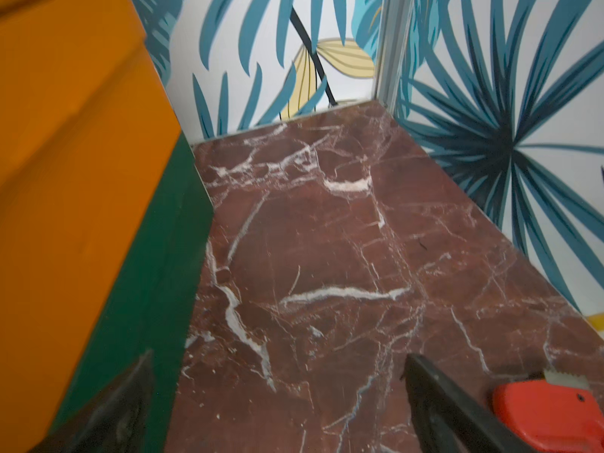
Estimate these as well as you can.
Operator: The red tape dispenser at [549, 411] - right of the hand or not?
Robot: yep
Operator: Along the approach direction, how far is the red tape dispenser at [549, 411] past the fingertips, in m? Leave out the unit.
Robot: 0.039
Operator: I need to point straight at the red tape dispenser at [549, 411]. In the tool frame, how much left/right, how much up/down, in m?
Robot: right: 0.182, down: 0.094
